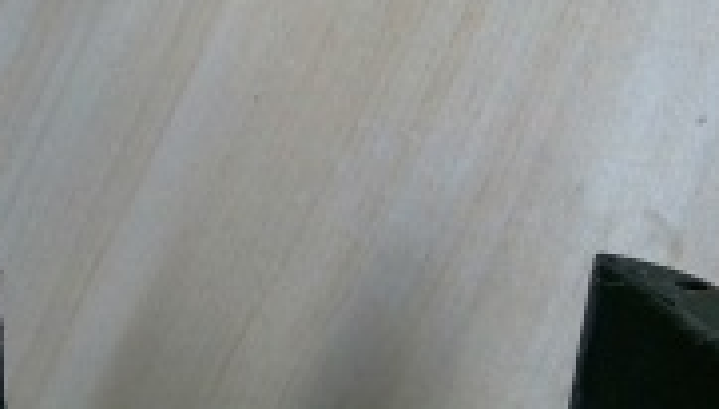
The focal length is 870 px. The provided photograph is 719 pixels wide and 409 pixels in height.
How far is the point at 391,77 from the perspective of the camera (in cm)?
14.6

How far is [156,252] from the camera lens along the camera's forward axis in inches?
5.27

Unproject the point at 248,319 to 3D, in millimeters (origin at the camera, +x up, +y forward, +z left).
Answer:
(-18, 135, 18)

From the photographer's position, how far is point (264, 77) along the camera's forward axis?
0.142 meters

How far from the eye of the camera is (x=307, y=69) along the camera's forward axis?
0.144 meters

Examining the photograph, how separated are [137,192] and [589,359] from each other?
7.2 centimetres

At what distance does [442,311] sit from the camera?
0.140 metres

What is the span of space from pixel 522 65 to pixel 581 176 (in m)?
0.021

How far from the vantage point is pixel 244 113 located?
14.0 cm

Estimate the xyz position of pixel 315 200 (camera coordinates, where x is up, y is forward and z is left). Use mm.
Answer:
(1, 140, 8)

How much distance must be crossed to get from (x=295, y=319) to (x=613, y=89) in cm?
6.5

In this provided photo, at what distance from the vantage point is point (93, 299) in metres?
0.131

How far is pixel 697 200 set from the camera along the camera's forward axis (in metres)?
0.151

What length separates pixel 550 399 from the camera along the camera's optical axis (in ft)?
0.462

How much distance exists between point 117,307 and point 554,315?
0.228 ft

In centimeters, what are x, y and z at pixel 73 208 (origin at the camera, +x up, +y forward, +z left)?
(-0.1, 13.3, 4.6)

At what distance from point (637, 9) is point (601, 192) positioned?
1.26 inches
